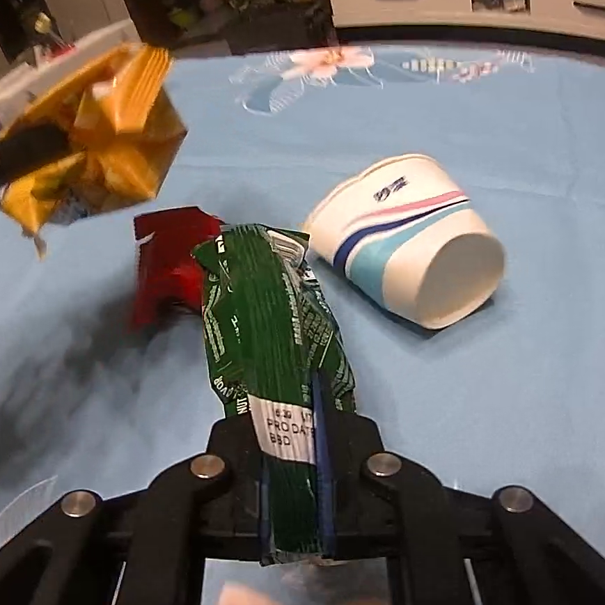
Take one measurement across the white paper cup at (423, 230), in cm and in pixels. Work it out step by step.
Real size ~ 6.7 cm
Opposite edges: (362, 292), (463, 191)
Size in pixels = sqrt((463 - 362)**2 + (292 - 191)**2) = 143 px
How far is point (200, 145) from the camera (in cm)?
38.1
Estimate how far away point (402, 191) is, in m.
0.19
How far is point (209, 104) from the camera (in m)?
0.45
